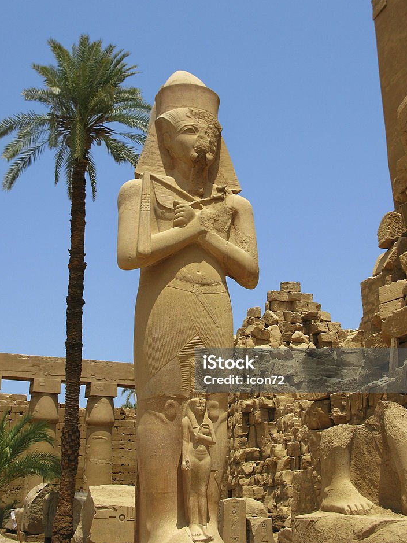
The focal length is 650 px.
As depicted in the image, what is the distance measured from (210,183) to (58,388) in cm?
1318

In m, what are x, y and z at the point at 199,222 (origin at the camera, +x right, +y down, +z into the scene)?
(-0.03, -0.32, 4.26)

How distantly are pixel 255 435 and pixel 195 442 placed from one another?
817cm

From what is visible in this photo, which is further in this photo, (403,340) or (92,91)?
(92,91)

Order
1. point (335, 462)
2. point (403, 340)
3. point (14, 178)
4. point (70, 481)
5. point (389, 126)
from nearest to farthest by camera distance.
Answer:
point (335, 462)
point (403, 340)
point (389, 126)
point (70, 481)
point (14, 178)

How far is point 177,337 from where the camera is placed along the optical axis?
3.97m

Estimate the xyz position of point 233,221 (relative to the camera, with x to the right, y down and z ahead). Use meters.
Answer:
(0.21, -0.35, 4.53)

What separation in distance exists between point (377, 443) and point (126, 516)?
516 cm

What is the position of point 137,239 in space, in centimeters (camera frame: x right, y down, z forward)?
(-42, -20, 413)

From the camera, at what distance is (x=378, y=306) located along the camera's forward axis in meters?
6.29

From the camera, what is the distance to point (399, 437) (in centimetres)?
425

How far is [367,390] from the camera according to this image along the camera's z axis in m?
5.48

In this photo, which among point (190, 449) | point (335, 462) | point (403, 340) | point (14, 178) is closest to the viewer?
point (190, 449)

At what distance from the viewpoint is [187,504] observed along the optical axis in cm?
378

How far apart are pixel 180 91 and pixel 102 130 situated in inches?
375

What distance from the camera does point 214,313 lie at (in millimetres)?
4109

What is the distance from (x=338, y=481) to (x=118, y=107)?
10.8 m

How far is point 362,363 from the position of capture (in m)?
6.55

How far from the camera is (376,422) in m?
4.55

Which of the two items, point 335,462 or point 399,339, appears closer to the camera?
point 335,462

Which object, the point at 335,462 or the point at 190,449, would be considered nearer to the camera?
the point at 190,449

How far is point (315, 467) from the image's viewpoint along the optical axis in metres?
5.39

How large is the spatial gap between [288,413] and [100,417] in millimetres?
7167
